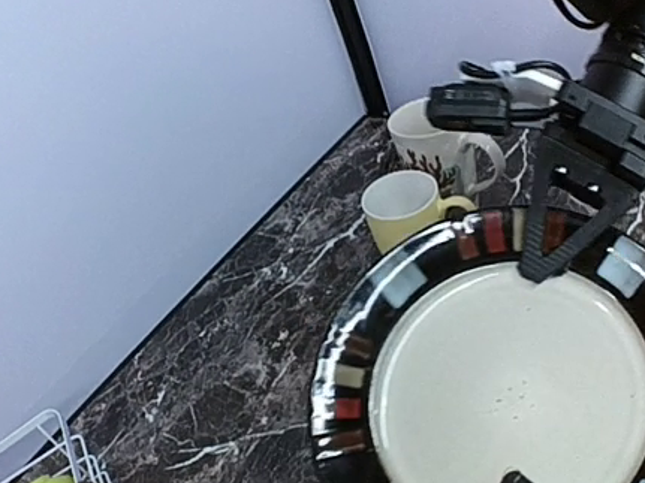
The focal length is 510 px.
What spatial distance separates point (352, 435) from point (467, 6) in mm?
682

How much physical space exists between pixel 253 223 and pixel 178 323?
0.695 feet

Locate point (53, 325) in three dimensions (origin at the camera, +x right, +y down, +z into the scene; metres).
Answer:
(-0.321, 0.102, 0.551)

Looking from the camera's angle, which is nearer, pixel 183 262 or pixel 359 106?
pixel 183 262

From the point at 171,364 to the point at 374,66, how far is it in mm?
632

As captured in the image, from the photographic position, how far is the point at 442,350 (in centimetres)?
28.3

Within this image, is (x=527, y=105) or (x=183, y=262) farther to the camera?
(x=183, y=262)

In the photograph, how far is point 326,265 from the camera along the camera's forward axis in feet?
2.073

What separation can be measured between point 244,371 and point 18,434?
0.293 m

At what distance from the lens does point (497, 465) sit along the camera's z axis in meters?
0.238

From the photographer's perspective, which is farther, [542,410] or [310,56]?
[310,56]

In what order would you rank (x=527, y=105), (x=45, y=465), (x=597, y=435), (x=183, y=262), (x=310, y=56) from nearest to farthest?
1. (x=597, y=435)
2. (x=527, y=105)
3. (x=45, y=465)
4. (x=183, y=262)
5. (x=310, y=56)

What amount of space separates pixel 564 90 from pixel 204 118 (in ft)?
1.712

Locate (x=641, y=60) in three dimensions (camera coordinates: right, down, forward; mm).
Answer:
(181, -100, 240)

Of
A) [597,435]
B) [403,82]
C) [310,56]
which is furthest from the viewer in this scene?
[403,82]

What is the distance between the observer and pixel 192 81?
2.114 feet

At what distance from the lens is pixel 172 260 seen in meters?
0.675

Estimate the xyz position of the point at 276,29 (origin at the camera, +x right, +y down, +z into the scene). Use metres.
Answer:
(-0.068, -0.325, 0.739)

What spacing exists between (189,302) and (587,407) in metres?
0.524

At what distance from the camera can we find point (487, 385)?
0.267 metres

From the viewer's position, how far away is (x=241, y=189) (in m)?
0.747

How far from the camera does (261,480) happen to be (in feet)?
1.414

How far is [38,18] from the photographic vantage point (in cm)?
46.5
